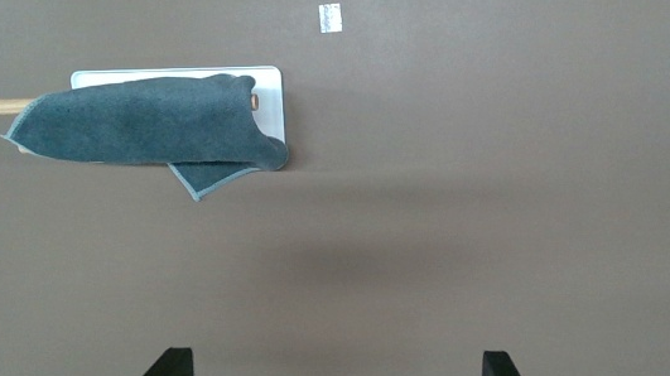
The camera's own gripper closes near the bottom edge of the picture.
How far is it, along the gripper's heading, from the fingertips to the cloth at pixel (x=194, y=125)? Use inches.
It's 11.1 in.
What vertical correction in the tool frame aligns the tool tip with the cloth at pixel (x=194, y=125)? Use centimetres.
Move the gripper 8.2 cm up.
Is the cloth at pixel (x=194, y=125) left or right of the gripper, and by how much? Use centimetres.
Roughly 14.8 cm to the left.
